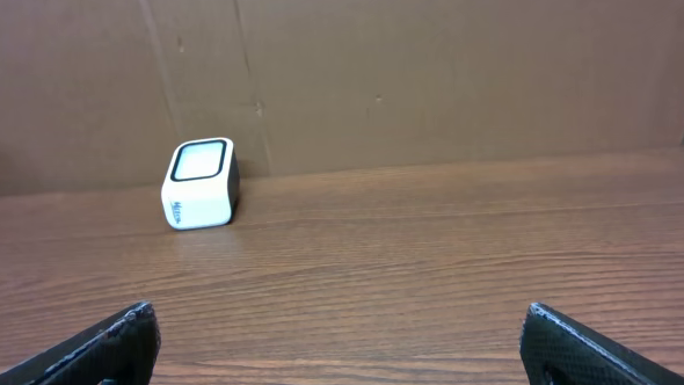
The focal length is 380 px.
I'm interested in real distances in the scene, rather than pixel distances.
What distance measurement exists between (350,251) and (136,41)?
0.461 m

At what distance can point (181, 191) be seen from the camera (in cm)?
48.9

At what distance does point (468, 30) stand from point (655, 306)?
399 mm

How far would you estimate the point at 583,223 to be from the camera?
1.425ft

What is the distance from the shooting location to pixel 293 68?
0.571 meters

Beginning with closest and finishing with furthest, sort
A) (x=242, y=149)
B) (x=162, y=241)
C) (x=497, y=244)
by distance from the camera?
(x=497, y=244), (x=162, y=241), (x=242, y=149)

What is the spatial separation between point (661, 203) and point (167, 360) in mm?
567

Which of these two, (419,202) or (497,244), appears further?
(419,202)

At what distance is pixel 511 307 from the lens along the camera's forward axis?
0.332 meters

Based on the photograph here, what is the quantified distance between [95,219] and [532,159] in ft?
2.281

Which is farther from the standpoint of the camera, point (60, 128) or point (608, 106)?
point (60, 128)

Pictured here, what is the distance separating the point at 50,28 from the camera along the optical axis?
56.1 centimetres

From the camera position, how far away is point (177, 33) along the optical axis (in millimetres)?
555

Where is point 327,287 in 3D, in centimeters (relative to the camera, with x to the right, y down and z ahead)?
(-1.5, 9.5, 38.1)

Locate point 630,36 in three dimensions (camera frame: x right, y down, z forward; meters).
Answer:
(0.406, -0.220, 0.526)

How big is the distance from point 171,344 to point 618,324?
377 mm

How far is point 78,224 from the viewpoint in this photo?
0.564 meters

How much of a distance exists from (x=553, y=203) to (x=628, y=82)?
0.249m

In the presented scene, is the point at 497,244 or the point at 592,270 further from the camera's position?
the point at 497,244

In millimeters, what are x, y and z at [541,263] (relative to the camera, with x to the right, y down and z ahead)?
(201, 72, 380)

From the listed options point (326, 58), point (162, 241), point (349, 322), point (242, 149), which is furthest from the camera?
point (242, 149)

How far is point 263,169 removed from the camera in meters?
0.654

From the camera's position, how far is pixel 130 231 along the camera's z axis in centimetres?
52.8
